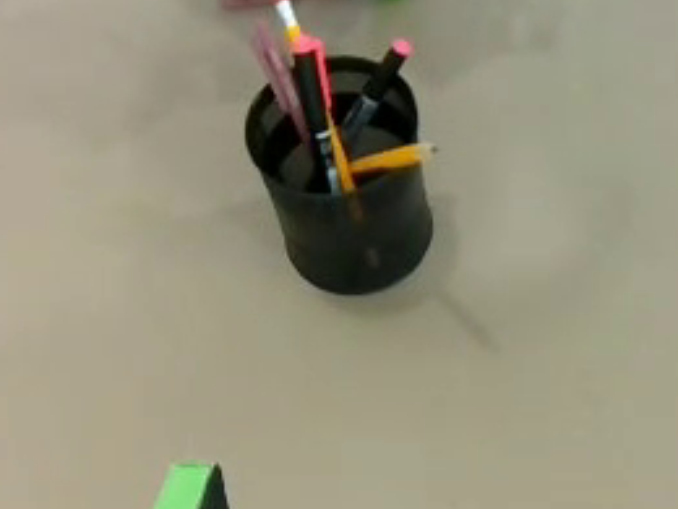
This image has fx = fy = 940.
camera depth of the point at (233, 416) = 483mm.
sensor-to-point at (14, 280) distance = 545mm.
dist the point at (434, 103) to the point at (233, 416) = 221mm.
